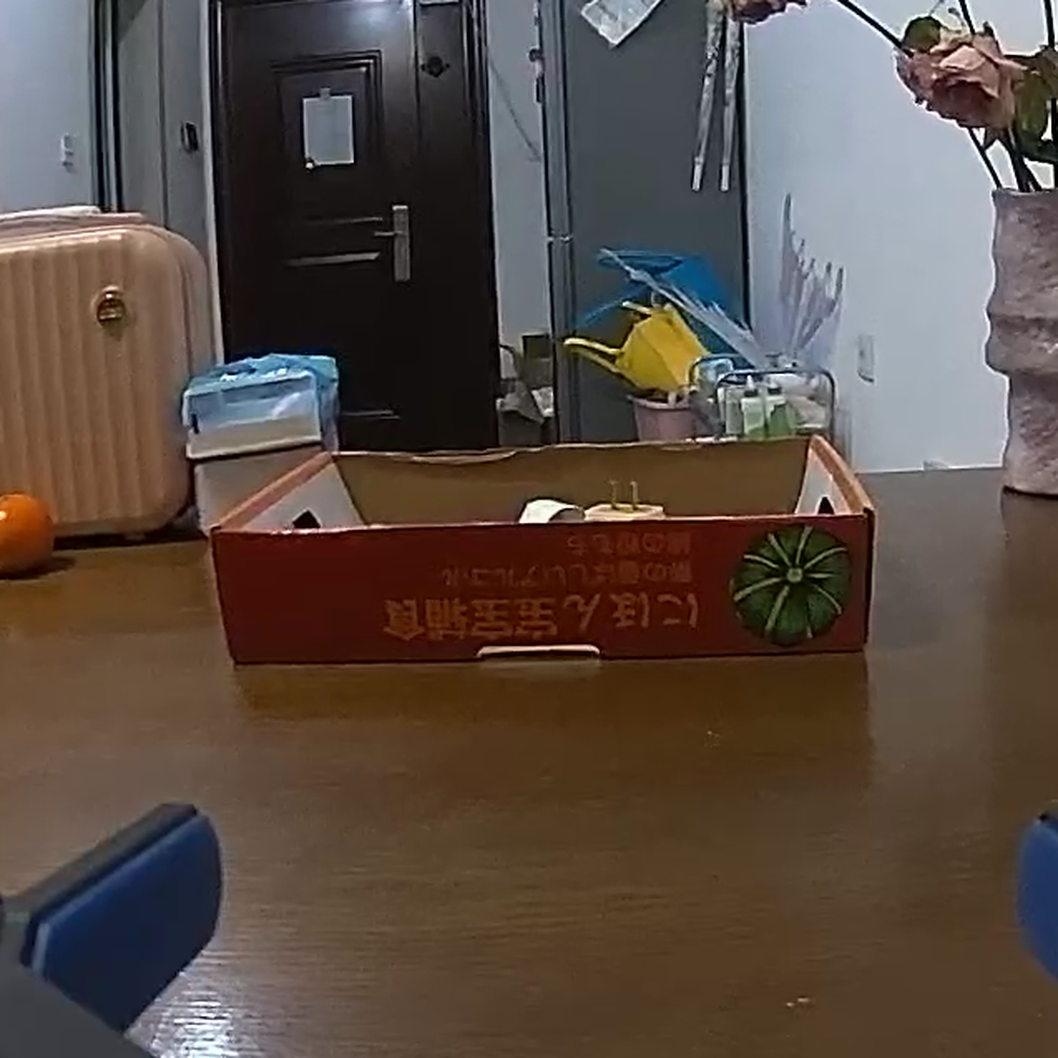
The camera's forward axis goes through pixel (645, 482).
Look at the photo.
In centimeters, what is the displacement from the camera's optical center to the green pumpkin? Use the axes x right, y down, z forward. (7.7, 2.7, 58.7)
